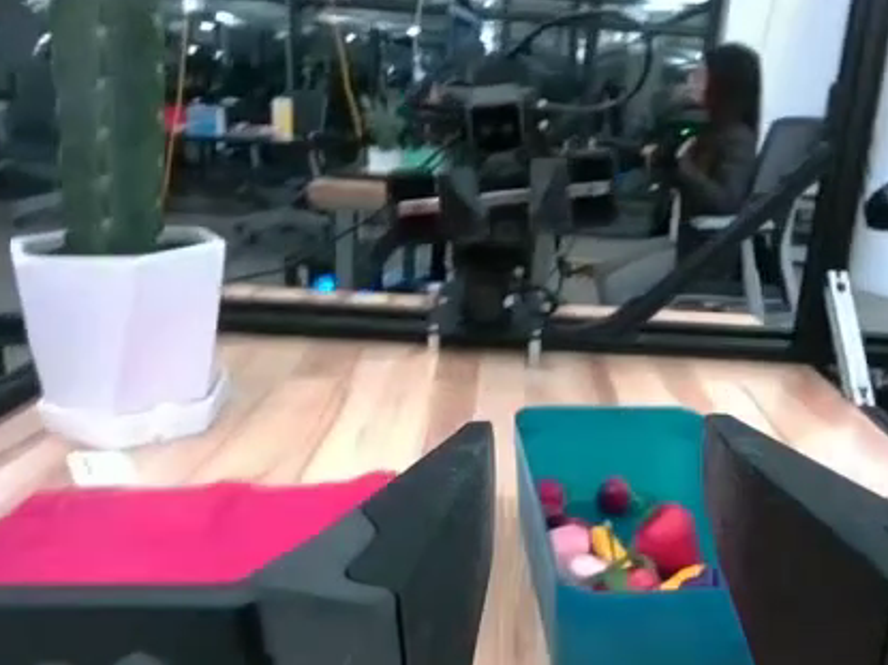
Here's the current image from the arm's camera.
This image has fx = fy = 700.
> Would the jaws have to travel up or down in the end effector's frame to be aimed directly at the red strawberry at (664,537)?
down
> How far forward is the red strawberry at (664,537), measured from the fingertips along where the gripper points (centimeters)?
23.1
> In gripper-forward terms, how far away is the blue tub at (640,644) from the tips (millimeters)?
137
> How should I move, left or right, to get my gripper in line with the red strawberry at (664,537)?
right
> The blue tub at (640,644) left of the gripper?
no
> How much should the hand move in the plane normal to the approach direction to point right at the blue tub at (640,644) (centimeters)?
3.7 to the right, then 17.5 down
